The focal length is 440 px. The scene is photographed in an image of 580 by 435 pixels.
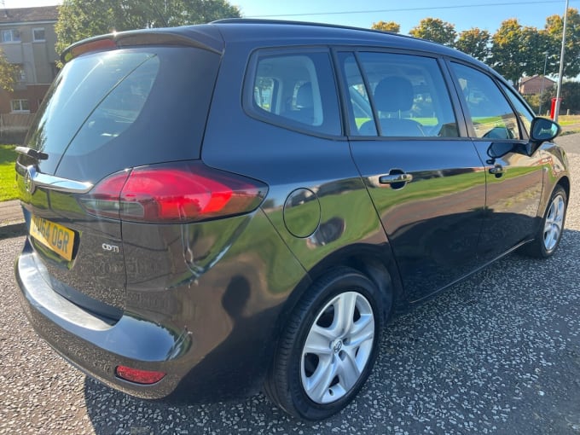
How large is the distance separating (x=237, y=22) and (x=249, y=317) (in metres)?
1.40

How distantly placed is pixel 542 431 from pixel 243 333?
5.05 feet

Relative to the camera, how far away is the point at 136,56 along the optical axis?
75.4 inches

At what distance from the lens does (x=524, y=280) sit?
3822mm

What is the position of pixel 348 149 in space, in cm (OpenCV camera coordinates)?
(28, -33, 212)

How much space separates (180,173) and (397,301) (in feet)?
5.00

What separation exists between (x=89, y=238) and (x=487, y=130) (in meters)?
2.77

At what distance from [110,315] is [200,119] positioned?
0.87 m

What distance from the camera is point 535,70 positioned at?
4941 centimetres

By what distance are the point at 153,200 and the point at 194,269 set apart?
0.29 metres

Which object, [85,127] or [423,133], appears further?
[423,133]

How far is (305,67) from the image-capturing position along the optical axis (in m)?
2.12

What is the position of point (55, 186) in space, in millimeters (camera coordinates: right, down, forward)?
(-993, -132, 1854)

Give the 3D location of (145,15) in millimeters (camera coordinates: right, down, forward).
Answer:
(-8077, -11269, 24406)

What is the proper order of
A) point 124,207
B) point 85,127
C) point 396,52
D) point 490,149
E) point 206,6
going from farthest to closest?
1. point 206,6
2. point 490,149
3. point 396,52
4. point 85,127
5. point 124,207

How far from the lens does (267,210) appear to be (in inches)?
66.9

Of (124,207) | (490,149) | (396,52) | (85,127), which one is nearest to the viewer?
(124,207)

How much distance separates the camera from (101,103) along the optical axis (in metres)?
1.92

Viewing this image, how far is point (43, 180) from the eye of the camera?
1943 millimetres

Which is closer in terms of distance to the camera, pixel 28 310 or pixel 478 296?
pixel 28 310

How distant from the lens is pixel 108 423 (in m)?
2.15

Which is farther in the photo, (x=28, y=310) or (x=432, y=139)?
(x=432, y=139)

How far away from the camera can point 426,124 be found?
2.73 metres
